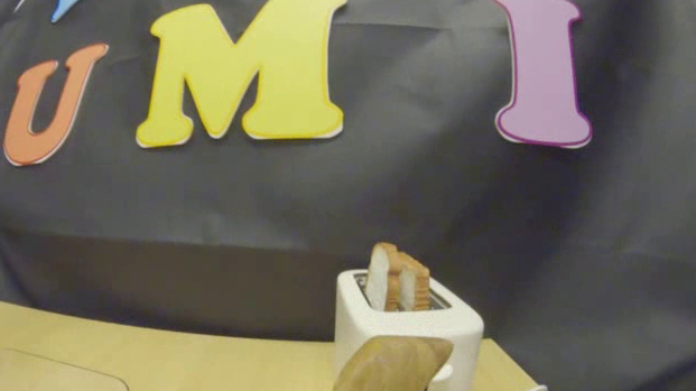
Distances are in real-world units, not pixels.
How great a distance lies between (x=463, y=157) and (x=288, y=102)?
25.8 centimetres

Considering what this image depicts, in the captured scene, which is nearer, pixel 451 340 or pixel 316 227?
pixel 451 340

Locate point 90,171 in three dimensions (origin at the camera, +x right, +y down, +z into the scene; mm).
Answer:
(-469, -82, 564)

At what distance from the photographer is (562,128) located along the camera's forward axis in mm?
456

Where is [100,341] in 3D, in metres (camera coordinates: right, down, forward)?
(-0.426, 0.252, 0.474)

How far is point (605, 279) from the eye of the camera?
46.4 centimetres

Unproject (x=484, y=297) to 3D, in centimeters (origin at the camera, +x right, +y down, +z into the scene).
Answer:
(21.1, 16.6, 51.3)

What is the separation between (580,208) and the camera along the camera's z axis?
473 mm

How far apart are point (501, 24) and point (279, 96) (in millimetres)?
353

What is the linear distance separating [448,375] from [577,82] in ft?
1.597

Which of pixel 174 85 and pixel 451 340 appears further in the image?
pixel 174 85

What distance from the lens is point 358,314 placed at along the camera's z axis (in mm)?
313

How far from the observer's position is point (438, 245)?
1.654 ft

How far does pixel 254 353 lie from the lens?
1.614ft

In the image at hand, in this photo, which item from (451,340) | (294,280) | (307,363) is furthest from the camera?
(294,280)

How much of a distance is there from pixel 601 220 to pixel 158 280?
28.28 inches

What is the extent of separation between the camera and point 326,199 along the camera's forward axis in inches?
20.13

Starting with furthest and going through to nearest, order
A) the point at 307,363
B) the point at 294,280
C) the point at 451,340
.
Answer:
the point at 294,280 → the point at 307,363 → the point at 451,340

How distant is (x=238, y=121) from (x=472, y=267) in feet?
1.388

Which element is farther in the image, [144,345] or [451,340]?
[144,345]

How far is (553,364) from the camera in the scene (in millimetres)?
475

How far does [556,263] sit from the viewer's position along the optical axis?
1.600ft

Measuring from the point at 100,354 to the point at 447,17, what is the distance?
78.8 centimetres
